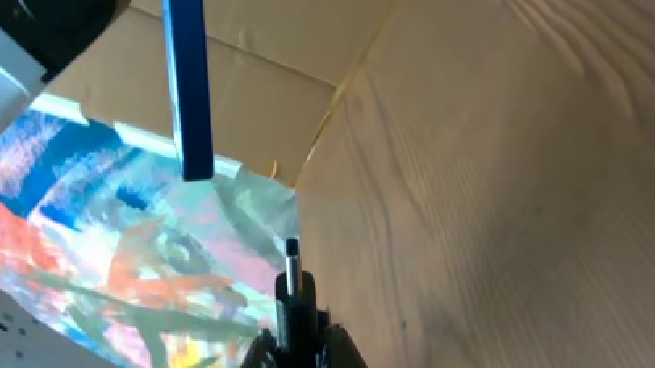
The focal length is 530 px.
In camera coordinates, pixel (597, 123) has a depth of 347 mm.
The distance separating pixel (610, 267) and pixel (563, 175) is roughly 75 mm.
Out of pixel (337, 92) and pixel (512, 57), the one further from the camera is pixel (337, 92).
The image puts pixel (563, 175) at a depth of 359 mm.
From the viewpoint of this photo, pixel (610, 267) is 305 mm away.
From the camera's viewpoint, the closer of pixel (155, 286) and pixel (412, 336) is pixel (412, 336).
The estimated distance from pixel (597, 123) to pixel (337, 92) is 561 mm.
